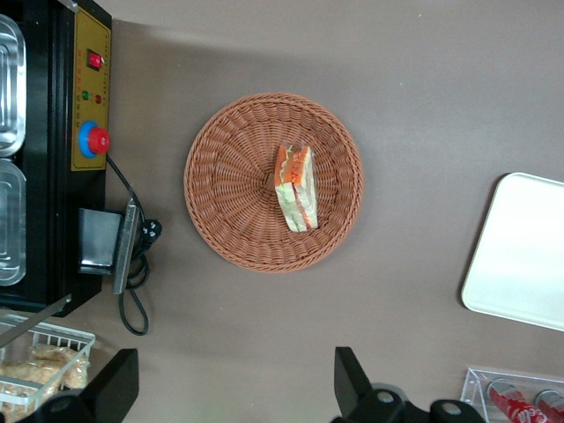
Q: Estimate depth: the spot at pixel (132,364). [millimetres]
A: 137 mm.
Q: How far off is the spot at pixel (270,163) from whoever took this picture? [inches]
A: 23.2 in.
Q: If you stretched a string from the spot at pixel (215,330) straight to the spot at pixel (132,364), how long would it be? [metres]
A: 0.549 m.
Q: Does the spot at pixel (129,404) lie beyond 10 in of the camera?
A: No.
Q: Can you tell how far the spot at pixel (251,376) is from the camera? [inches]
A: 26.4 in.
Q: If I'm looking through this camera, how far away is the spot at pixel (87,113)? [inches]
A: 20.3 in.
